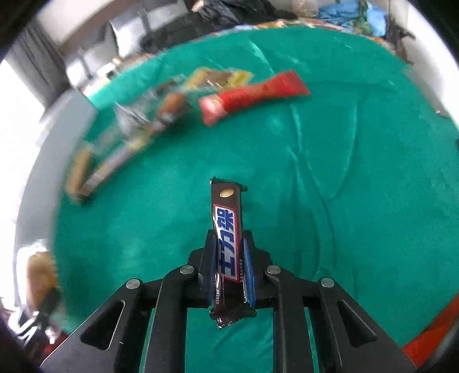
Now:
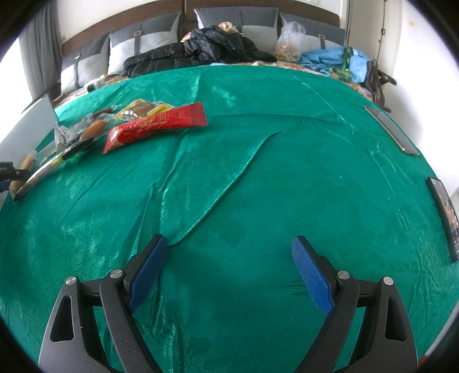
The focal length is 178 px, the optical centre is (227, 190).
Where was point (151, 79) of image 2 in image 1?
[194, 48]
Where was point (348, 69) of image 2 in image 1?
[366, 22]
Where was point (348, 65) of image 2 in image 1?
[365, 18]
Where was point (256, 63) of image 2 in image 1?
[280, 22]
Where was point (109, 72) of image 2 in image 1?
[122, 55]
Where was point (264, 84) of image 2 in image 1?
[319, 49]
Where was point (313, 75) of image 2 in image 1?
[348, 35]
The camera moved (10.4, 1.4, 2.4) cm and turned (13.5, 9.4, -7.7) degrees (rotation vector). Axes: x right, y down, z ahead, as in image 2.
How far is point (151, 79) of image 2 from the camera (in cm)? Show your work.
Same point in image 1: (194, 48)
Lens distortion: too large to triangulate
Depth ~ 37.8 cm
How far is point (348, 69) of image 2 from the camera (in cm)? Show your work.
Same point in image 1: (366, 22)
Lens distortion: too large to triangulate
Depth ~ 79.1 cm
